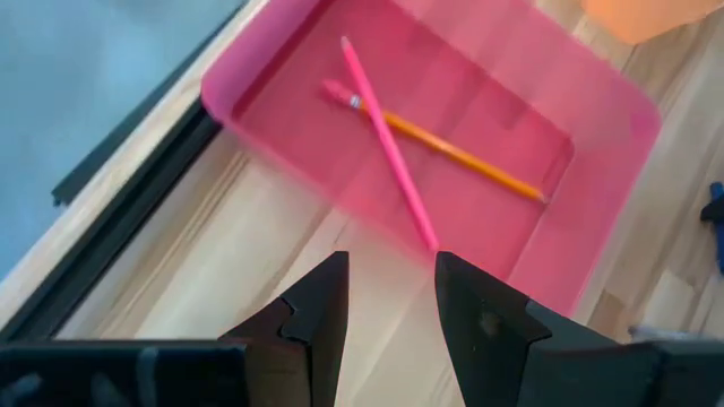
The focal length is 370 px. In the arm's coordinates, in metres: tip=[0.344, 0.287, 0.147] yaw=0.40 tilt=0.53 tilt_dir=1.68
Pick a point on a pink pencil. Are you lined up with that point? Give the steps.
Pink pencil: pixel (390, 147)
Going straight down, the gripper lands at: (342, 268)
Error right in the picture ~ 0.035 m
Error up in the picture ~ 0.091 m
Picture right, in the arm's axes = (cos(yaw), sin(yaw)) = (cos(0.40), sin(0.40)) = (0.921, 0.389)
Picture up, in the arm's axes = (-sin(yaw), cos(yaw)) = (-0.389, 0.921)
Move = error right * picture right + error up * picture up = 0.035 * (0.921, 0.389) + 0.091 * (-0.389, 0.921) = (-0.003, 0.097) m
Target = tip + move = (0.344, 0.287) + (-0.003, 0.097) = (0.341, 0.384) m
Length of the move = sqrt((-0.003)**2 + 0.097**2) = 0.097 m
Lined up (within 0.02 m)? 0.097 >= 0.02, so no
